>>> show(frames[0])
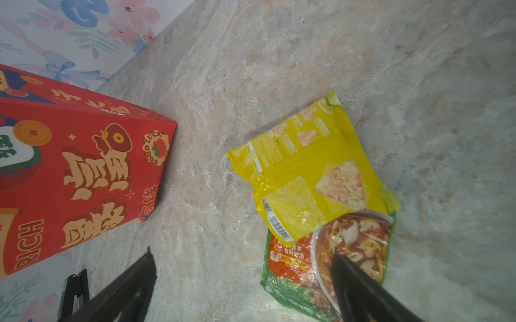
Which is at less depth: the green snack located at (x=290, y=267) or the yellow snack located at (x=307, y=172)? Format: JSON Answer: {"value": "yellow snack"}
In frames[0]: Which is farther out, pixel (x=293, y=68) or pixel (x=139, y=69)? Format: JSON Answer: {"value": "pixel (x=139, y=69)"}
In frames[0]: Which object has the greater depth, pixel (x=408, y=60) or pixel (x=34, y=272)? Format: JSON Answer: {"value": "pixel (x=34, y=272)"}
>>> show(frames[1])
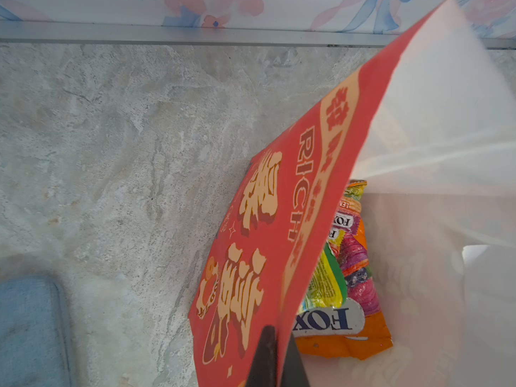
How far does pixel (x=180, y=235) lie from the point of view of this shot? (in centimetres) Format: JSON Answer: {"value_cm": 30.9}
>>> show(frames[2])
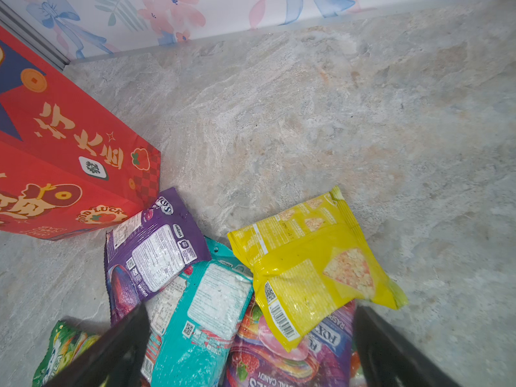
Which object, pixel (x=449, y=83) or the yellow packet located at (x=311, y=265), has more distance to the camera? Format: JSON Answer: {"value": "pixel (x=449, y=83)"}
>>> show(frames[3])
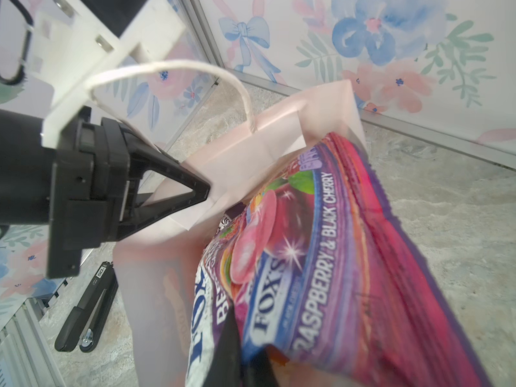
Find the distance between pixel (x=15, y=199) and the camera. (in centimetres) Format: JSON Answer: {"value_cm": 9.8}
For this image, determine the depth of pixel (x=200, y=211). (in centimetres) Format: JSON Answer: {"value_cm": 19.8}
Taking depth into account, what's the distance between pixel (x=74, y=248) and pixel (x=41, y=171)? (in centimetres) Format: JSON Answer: {"value_cm": 4.1}
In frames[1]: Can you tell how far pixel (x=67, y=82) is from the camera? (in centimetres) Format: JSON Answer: {"value_cm": 31.2}
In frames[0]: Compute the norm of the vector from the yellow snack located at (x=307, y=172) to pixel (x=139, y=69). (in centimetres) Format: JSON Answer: {"value_cm": 49.6}
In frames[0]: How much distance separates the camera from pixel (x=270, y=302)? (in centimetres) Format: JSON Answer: {"value_cm": 22.1}
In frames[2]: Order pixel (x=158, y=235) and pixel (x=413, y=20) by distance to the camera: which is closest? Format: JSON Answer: {"value": "pixel (x=158, y=235)"}
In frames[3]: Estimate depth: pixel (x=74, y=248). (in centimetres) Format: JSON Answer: {"value_cm": 10.1}
